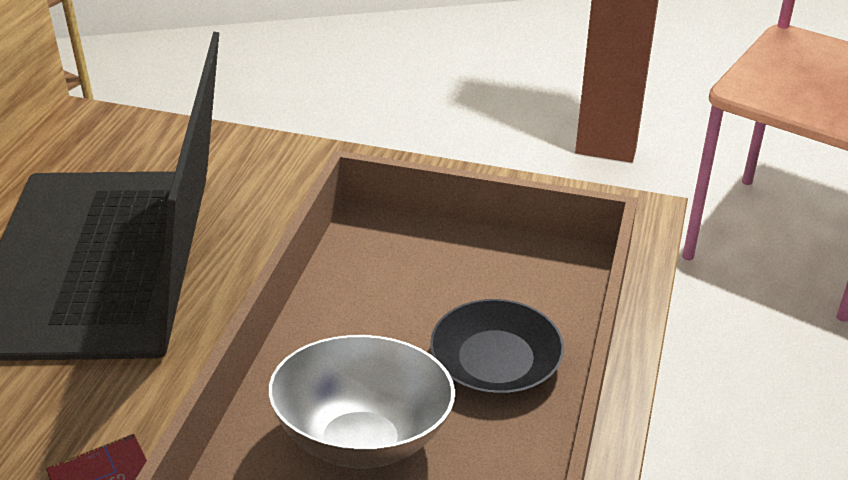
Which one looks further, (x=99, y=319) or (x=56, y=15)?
(x=56, y=15)

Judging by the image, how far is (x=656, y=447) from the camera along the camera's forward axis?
217.9 cm

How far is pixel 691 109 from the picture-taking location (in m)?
3.17

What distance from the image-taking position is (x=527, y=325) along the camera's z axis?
126.0cm

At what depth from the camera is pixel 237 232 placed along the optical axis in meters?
1.42

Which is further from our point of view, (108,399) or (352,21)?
(352,21)

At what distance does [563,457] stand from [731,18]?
110.88 inches

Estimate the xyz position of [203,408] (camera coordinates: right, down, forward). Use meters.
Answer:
(-0.225, 0.172, 1.107)

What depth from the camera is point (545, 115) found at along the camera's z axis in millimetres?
3147

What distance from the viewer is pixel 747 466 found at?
7.026ft

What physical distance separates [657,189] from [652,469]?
94.9 cm

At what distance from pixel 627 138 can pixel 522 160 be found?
0.29 meters

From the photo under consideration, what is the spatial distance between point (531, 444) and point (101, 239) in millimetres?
620

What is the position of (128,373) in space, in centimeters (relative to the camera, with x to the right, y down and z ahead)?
(-33.2, 15.0, 122.0)

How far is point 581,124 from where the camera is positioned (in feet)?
9.60

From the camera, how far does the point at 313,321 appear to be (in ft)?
4.21

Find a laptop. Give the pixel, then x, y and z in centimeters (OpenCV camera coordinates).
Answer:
(104, 253), at (-40.2, 1.7, 136.5)

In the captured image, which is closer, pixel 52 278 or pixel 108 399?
pixel 108 399
